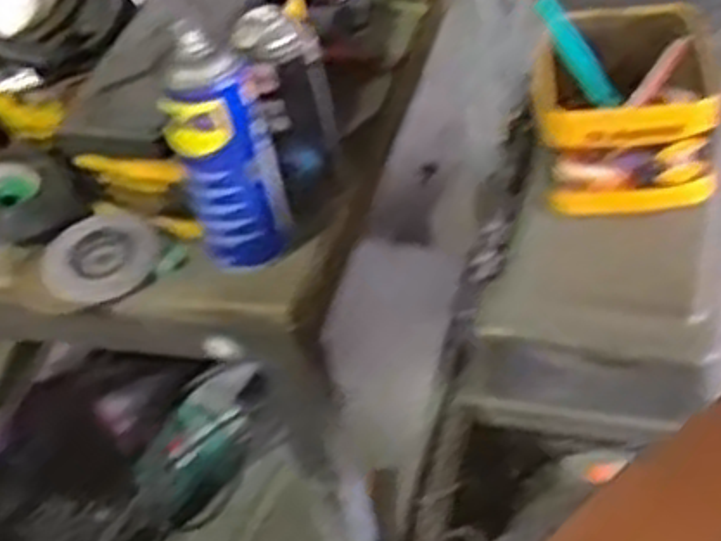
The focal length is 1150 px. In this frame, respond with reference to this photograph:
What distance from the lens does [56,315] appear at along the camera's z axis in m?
0.963

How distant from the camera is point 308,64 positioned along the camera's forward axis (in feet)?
3.026

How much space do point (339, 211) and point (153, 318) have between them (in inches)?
6.65

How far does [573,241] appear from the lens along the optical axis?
76.9cm

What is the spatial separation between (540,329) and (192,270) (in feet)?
1.098

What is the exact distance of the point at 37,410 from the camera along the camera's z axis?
1.564 meters

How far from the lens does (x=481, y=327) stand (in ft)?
2.454

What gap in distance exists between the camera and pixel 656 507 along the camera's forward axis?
36.6 cm

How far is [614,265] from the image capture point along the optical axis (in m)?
0.757

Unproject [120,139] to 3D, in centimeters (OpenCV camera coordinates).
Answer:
(-17.7, -10.2, 91.6)

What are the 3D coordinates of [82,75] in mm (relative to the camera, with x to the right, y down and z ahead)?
(-226, -165, 1005)

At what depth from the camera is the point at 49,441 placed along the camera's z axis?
1563 mm

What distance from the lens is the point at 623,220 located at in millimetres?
762

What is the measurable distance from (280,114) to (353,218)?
0.353 ft

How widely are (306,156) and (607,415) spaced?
1.136 feet

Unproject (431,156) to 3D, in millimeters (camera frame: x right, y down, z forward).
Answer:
(124, -191, 1911)
